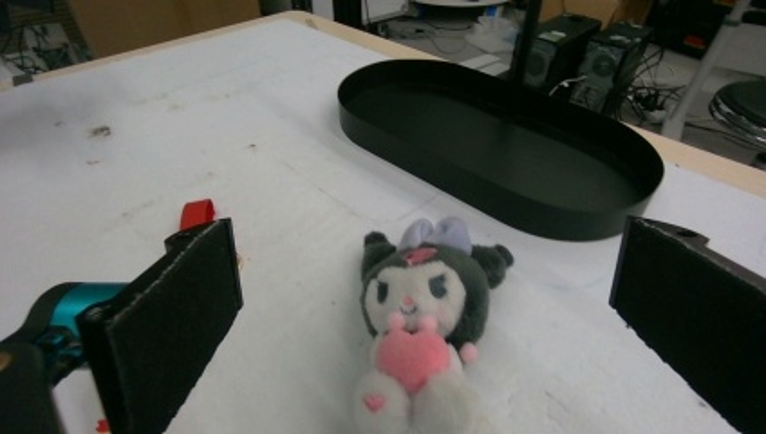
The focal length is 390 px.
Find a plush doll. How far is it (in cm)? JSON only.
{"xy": [429, 277], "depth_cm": 18.4}
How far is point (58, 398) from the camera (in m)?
0.196
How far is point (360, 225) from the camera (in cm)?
28.6
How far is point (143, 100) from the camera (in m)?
0.433
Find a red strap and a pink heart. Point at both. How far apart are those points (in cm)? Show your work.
Red strap: at (197, 212), depth ≈ 27.8 cm
Pink heart: at (412, 355), depth ≈ 15.6 cm
Gap across the image ≈ 15.5 cm
Depth gap = 27.8 - 15.6 = 12.2 cm
Total distance = √(gap across the image² + depth gap²) = √(15.5² + 12.2²) = 19.7 cm
